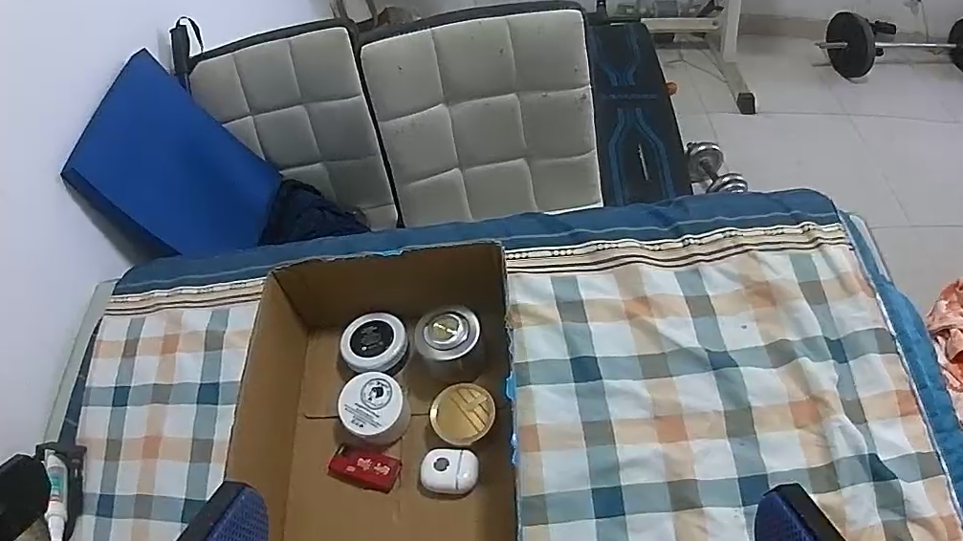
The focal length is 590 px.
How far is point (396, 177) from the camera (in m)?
1.088
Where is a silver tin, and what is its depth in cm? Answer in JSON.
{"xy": [448, 335], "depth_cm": 58.7}
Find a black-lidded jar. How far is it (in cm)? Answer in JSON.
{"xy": [373, 341], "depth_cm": 62.8}
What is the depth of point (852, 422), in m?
0.523
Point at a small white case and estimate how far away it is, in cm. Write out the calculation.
Location: (448, 470)
Edges: (419, 472), (478, 472)
Span in the image = 478 - 419 = 59 px
True span ≈ 5.7 cm
Distance = focal length * true span / span in the image = 590 * 5.7 / 59 = 57.0 cm
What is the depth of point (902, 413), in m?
0.520
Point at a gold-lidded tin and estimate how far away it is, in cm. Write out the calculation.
Location: (462, 411)
Edges: (428, 415), (495, 415)
Span in the image = 495 - 428 = 67 px
True span ≈ 6.6 cm
Distance = focal length * true span / span in the image = 590 * 6.6 / 67 = 58.1 cm
